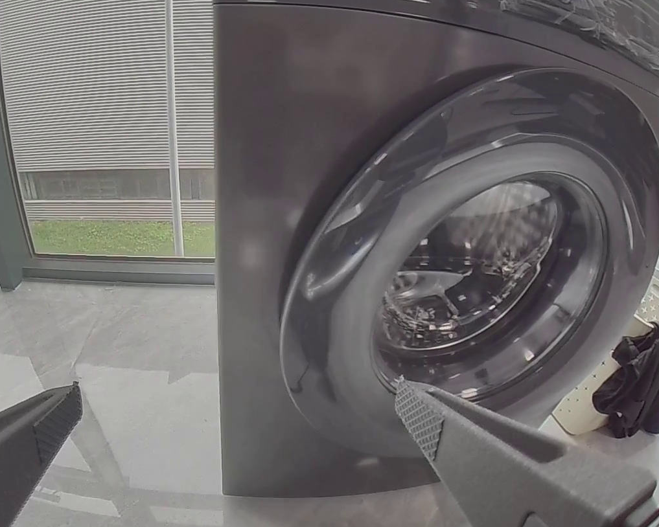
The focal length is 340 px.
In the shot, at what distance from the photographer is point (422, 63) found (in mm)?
221

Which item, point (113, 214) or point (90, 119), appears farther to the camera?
point (113, 214)

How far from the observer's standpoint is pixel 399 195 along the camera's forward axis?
0.246 m

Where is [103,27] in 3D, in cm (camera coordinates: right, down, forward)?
(-58.4, -65.1, 64.0)

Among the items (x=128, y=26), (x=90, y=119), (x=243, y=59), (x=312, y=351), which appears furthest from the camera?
(x=90, y=119)

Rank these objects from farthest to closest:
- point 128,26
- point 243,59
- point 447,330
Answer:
point 128,26 > point 447,330 > point 243,59

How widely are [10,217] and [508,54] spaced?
4.227 ft

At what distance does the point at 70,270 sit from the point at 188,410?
0.685 metres

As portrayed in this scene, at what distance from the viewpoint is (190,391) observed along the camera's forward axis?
0.713 m

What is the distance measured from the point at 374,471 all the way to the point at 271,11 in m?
0.629

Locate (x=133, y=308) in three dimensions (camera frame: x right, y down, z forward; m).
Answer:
(-0.575, 0.151, 0.899)

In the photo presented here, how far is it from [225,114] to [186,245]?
3.050 feet

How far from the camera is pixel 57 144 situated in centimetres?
76.5

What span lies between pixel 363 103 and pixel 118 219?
1008mm

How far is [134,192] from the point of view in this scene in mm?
915

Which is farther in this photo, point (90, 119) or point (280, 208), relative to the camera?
point (90, 119)

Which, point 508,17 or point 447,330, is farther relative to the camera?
point 447,330

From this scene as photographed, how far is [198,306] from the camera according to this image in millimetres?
963

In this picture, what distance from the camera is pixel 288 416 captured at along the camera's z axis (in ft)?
1.315

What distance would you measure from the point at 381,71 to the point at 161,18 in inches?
32.95

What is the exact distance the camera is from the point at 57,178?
2.684 ft

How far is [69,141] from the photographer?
30.38 inches

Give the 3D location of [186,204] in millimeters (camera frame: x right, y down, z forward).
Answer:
(-440, -182, 978)
